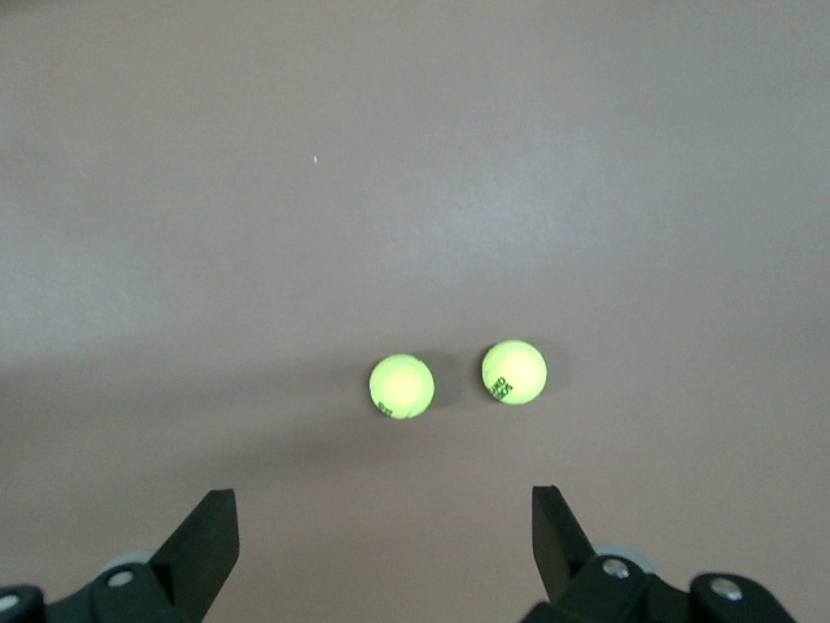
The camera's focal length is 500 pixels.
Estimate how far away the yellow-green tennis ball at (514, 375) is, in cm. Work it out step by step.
Actual size: about 6.6 cm
Edge pixels: (514, 340), (514, 404)
Apparent size = 404 - 340 = 64 px
Distance = focal length * actual size / apparent size = 500 * 6.6 / 64 = 51.6 cm
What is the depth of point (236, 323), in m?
0.57
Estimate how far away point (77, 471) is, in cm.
58.0
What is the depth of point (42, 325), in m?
0.57
